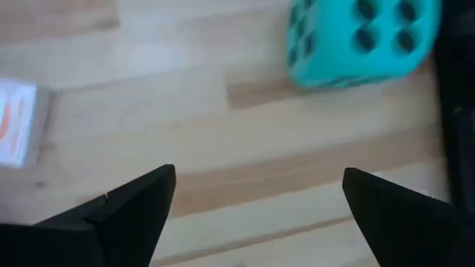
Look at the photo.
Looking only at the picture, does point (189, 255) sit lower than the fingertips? Yes.
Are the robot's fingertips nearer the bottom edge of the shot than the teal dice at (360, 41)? Yes.
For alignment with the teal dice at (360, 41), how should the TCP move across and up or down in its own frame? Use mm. Move the gripper 65 millimetres to the right and 58 millimetres up.
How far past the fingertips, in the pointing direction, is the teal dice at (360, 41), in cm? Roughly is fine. Something like 6 centimetres.
